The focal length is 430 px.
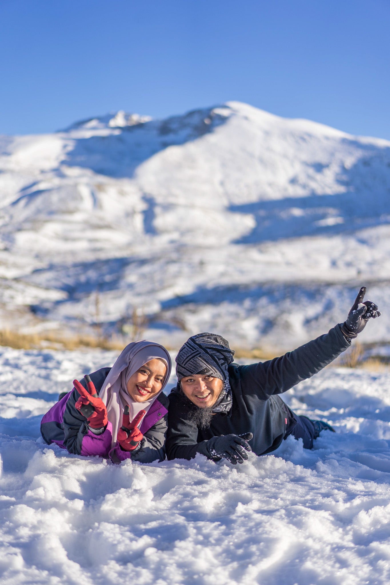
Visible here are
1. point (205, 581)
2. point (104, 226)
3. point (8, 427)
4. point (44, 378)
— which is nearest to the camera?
point (205, 581)

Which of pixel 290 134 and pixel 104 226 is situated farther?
pixel 290 134

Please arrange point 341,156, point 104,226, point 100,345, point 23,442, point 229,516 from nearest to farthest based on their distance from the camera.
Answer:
point 229,516 → point 23,442 → point 100,345 → point 104,226 → point 341,156

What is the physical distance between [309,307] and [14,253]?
24.6 metres

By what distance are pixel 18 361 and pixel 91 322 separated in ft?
55.0

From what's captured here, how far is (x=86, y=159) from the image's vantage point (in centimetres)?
6031

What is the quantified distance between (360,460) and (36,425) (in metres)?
2.38

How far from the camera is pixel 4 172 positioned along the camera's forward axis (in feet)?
170

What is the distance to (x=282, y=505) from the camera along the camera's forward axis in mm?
1866

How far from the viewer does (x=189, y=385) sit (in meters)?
2.45

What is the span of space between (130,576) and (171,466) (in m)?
0.85

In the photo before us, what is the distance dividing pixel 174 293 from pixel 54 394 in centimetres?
2307

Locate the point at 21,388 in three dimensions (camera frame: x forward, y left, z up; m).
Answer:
(4.63, 1.88, -1.03)

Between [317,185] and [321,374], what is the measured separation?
54.0 metres

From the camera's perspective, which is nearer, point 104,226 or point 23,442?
point 23,442

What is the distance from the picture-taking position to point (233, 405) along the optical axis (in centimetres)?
258

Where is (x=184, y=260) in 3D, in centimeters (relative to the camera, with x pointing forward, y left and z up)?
(3250, 78, 241)

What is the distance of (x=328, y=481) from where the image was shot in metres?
2.21

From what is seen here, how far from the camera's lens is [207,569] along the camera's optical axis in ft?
4.88

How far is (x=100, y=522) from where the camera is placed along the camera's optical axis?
1741mm

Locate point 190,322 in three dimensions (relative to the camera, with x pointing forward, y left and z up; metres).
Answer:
(22.12, 0.22, -1.52)

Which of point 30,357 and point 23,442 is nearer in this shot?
point 23,442

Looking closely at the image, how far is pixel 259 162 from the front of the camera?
5956 cm
